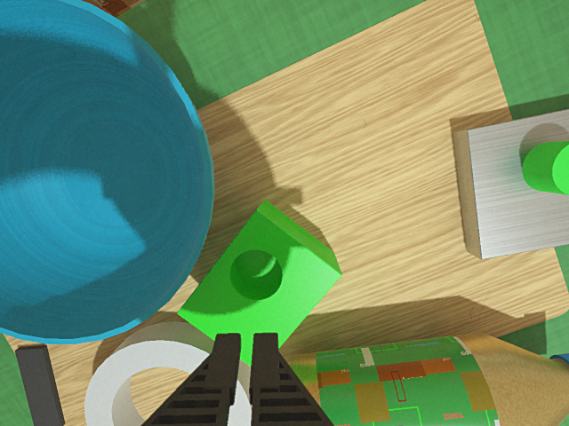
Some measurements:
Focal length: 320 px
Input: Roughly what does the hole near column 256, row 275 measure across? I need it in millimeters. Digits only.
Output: 29
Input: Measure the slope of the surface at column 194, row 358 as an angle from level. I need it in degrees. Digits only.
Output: 0
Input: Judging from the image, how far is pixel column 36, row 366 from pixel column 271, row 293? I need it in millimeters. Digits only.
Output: 193
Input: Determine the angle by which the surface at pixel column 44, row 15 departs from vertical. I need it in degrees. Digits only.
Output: 15
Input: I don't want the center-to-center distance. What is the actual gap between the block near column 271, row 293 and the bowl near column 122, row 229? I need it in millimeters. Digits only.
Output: 11
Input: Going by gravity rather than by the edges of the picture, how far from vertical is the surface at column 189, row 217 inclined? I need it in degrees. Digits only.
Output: 40
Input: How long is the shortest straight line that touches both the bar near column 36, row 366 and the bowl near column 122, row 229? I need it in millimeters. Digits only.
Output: 73
